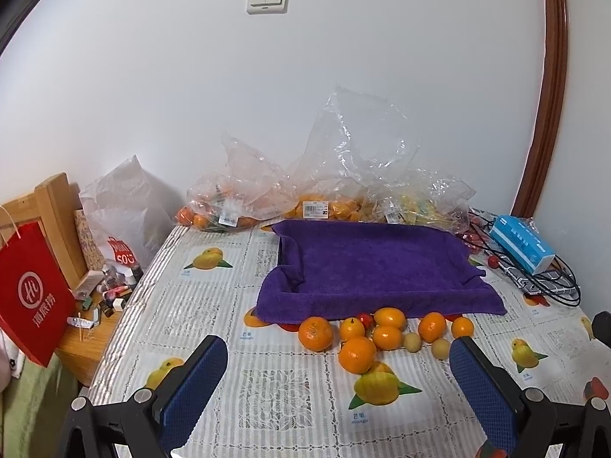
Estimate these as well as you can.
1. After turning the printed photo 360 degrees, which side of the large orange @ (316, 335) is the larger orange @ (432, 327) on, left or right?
right
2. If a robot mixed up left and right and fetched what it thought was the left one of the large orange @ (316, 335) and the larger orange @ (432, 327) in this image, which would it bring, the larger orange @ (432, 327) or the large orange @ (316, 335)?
the larger orange
